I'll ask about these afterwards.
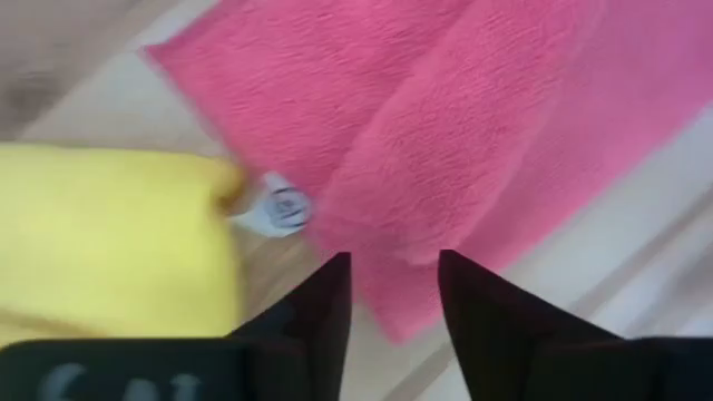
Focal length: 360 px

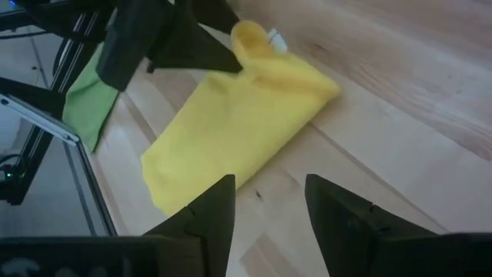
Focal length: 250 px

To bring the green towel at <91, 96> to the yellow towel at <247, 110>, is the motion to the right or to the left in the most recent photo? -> right
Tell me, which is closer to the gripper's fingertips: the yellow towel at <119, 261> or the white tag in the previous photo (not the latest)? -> white tag
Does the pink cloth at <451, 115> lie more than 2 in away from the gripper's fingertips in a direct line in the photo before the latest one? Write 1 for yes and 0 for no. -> 1
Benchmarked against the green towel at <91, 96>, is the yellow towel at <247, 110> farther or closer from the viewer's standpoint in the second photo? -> closer
